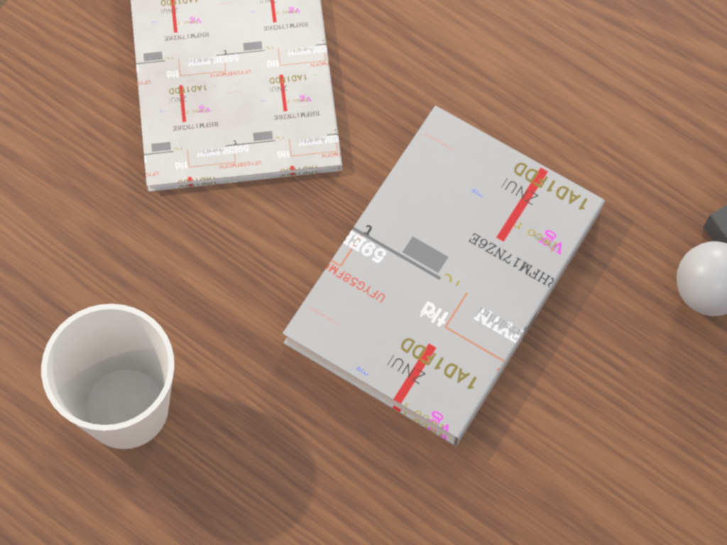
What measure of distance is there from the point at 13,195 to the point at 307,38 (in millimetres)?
220

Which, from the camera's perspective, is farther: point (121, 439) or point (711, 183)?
point (711, 183)

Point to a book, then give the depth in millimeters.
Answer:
(444, 274), 1054 millimeters

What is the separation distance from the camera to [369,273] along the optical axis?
1.054 m

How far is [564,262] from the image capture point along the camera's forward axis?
1.058m

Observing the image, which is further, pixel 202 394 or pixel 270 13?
pixel 270 13

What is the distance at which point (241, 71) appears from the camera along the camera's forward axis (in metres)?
1.114

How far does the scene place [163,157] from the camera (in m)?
1.091

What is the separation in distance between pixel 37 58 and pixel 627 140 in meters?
0.397

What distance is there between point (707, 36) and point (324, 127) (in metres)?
0.270

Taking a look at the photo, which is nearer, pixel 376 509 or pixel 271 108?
pixel 376 509

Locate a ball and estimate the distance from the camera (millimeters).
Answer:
(704, 278), 1031 millimeters

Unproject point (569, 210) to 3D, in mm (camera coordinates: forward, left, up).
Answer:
(1071, -131, 40)

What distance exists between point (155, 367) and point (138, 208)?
121 millimetres

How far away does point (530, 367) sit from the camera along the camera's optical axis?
41.51 inches

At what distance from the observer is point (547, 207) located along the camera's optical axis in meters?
1.071

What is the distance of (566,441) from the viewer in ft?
3.406

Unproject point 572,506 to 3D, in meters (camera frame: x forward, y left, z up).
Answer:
(1.024, -0.127, -0.142)

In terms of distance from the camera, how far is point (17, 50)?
3.700 feet
